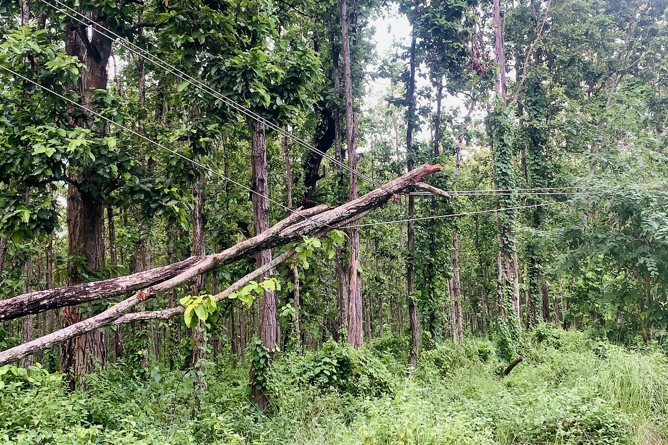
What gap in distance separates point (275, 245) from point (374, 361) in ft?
15.9

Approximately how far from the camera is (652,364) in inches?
249

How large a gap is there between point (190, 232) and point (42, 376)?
872 cm

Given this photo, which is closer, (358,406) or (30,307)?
(30,307)

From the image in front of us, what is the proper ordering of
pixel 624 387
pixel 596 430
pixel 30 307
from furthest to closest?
1. pixel 624 387
2. pixel 596 430
3. pixel 30 307

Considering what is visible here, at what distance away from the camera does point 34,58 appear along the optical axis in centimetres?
481

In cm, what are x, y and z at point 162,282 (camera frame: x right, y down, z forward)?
(-143, 50, 350)

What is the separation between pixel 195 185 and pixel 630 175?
8912 millimetres

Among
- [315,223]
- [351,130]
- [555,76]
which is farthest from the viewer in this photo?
[555,76]

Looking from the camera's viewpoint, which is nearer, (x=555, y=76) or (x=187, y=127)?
(x=187, y=127)

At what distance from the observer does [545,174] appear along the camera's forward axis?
14562mm

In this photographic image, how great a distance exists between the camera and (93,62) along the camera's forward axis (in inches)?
264

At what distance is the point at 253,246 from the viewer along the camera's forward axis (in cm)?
392

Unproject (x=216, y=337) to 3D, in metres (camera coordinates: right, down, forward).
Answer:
(-4.28, 4.20, 15.27)

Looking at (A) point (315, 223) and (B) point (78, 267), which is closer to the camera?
(A) point (315, 223)

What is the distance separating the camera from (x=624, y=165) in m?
8.55

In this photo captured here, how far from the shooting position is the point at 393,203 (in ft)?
65.8

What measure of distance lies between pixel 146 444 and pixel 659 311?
28.9ft

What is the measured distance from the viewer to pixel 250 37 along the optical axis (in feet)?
20.0

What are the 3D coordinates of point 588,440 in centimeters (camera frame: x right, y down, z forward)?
(303, 260, 499)

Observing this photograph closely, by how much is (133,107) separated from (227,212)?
3591 mm

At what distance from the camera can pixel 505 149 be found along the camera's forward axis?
12930 millimetres

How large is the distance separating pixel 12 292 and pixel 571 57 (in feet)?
57.7
